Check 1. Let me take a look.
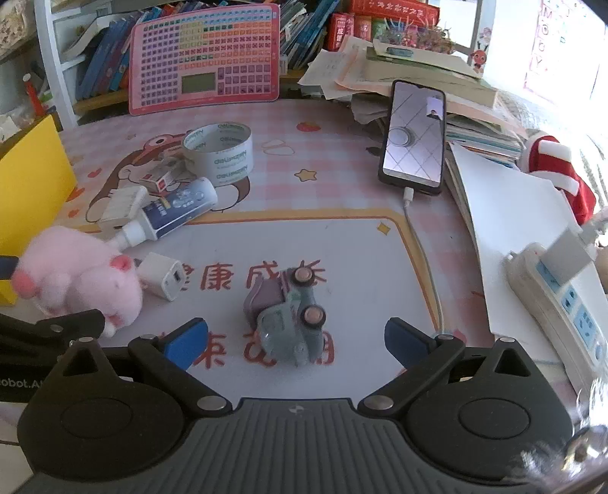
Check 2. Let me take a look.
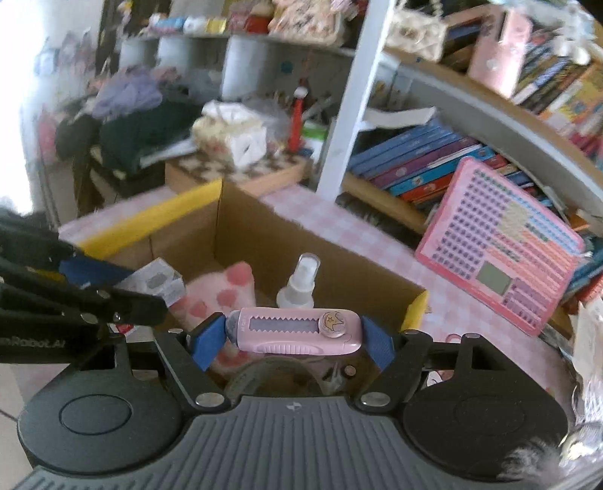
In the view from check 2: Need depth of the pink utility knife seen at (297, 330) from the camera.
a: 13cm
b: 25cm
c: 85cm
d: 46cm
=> a
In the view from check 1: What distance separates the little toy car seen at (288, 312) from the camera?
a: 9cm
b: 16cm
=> b
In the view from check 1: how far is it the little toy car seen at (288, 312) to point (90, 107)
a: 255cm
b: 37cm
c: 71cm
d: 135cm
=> c
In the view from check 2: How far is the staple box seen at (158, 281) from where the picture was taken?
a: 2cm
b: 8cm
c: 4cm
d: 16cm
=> d
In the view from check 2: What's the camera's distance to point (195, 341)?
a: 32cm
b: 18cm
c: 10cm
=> c
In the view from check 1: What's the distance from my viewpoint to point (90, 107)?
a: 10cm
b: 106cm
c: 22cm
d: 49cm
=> d
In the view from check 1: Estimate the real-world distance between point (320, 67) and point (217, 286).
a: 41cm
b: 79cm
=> a
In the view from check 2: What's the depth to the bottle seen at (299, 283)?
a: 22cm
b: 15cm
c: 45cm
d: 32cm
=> a
